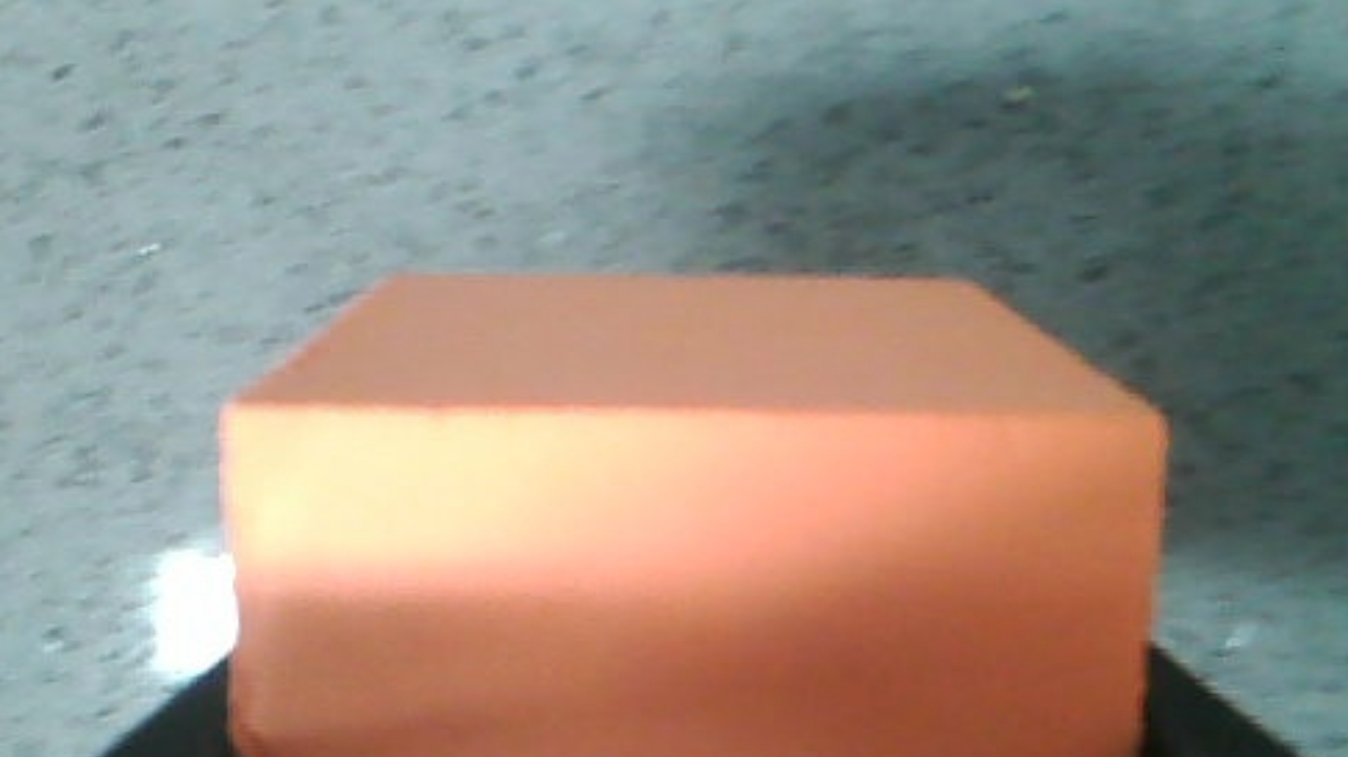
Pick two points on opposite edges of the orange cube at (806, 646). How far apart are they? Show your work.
Real size ≈ 6.0 cm
Edges: (237, 646), (1144, 646)
Size in the image = 1144 - 237 = 907 px
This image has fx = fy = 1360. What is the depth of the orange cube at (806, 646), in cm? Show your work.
Depth = focal length * real size / size in the image = 1360 * 6.0 / 907 = 9.0 cm
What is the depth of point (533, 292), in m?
0.134
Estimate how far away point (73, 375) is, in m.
0.226
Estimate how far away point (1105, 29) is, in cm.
20.4
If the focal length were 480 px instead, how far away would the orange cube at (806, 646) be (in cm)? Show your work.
Depth = focal length * real size / size in the image = 480 * 6.0 / 907 = 3.2 cm
